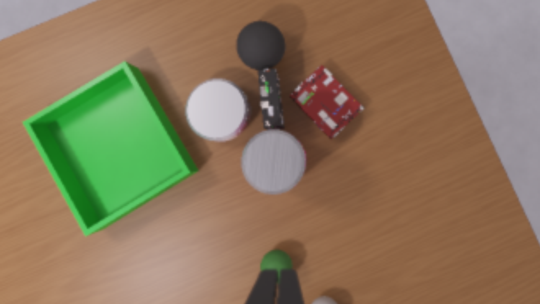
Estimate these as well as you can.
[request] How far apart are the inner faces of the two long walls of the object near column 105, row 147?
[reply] ~14 cm
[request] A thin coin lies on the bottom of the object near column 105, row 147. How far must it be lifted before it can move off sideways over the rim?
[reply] ~4 cm
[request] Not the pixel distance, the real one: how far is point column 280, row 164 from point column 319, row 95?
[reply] ~14 cm
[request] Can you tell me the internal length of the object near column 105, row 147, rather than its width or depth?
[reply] ~16 cm
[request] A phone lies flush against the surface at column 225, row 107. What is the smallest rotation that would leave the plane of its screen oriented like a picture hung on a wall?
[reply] ~90°
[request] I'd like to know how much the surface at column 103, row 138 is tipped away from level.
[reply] ~0°
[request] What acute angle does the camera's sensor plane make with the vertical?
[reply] ~84°
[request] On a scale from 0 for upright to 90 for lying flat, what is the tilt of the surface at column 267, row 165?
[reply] ~90°
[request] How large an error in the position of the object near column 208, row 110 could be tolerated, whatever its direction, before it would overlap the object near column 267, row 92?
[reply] ~2 cm
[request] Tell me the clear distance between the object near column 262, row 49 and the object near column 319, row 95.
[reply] ~4 cm
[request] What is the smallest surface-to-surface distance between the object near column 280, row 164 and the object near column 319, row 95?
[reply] ~3 cm
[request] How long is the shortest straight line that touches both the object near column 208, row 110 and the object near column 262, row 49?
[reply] ~3 cm
